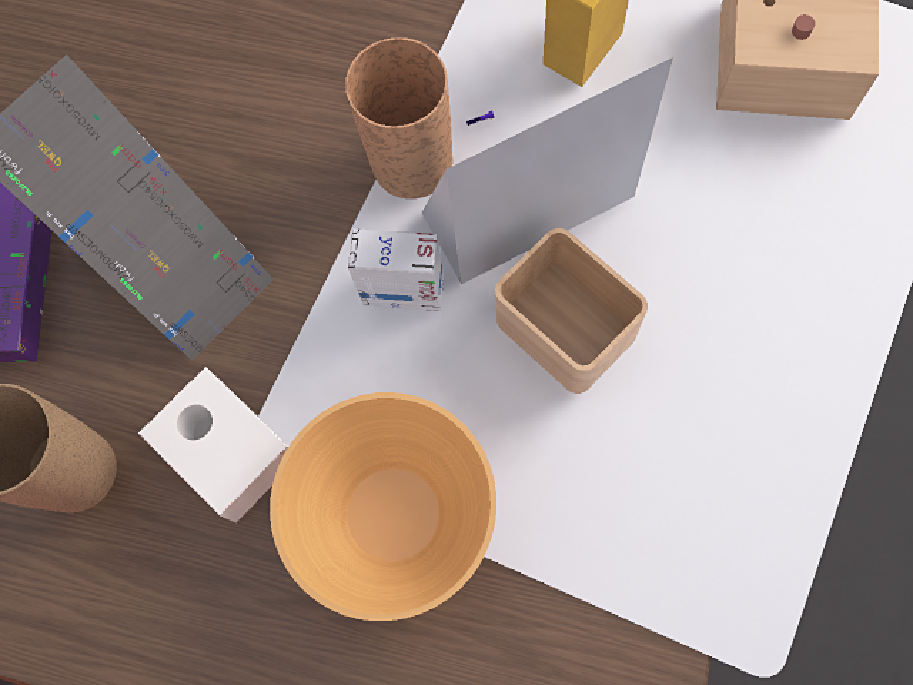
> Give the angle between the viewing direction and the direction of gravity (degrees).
17 degrees
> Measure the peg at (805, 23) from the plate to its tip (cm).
0.8 cm
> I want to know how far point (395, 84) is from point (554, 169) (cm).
12.5 cm
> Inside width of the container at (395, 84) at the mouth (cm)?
5.1 cm
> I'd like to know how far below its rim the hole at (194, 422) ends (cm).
3.0 cm
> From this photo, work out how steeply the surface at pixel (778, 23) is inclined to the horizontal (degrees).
0 degrees
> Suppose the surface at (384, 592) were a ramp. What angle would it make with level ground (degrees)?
56 degrees
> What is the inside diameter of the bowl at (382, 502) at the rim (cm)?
10.7 cm
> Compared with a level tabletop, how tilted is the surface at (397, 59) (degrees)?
89 degrees
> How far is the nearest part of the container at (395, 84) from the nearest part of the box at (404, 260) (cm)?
4.5 cm
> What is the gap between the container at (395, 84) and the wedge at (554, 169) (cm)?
0.8 cm
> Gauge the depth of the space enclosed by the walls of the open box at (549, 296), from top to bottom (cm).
4.7 cm
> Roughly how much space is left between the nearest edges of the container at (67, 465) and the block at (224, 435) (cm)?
2.3 cm
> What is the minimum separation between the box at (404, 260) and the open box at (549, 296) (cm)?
3.3 cm
